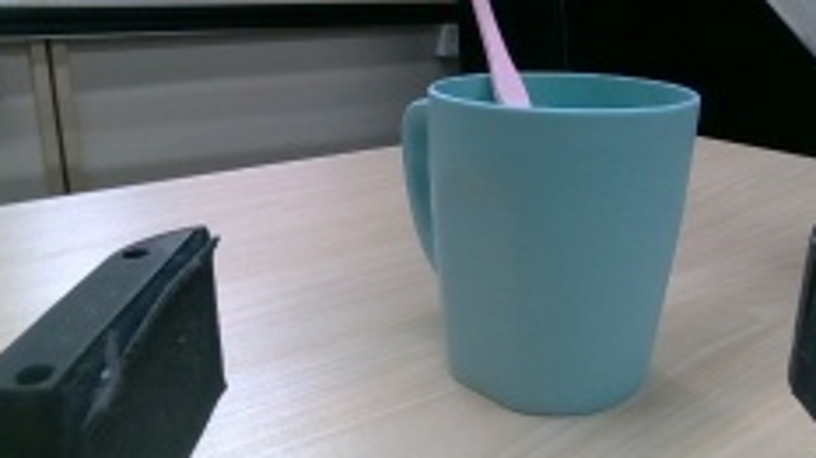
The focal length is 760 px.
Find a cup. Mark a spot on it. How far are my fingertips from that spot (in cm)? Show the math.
Where the fingertips would meet: at (495, 270), depth ≈ 11.4 cm
Cup: at (548, 187), depth ≈ 21.5 cm
Forward = object depth − fingertip depth = 21.5 − 11.4 = 10.1 cm
Right of the fingertips ≈ 2.3 cm
Down from the fingertips ≈ -1.7 cm
Distance = √(forward² + right² + down²) = √(10.1² + 2.3² + (-1.7)²) = 10.5 cm
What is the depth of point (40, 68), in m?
1.322
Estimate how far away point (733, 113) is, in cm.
118.1
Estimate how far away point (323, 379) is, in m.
0.268
